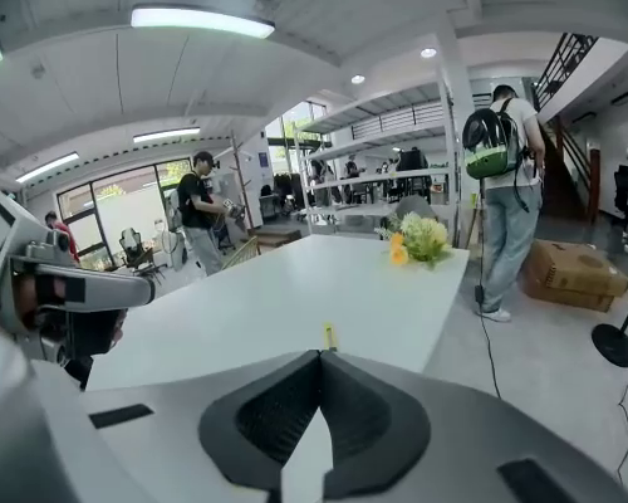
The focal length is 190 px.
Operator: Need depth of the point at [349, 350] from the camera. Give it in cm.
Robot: approximately 21.6cm
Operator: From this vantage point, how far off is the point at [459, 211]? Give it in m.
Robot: approximately 1.637m
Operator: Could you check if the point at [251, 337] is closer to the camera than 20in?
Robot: yes
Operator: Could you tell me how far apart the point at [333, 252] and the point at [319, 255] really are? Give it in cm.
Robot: approximately 4.5cm
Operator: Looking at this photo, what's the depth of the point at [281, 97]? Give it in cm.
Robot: approximately 310.6cm
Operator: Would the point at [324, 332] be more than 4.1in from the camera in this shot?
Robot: yes
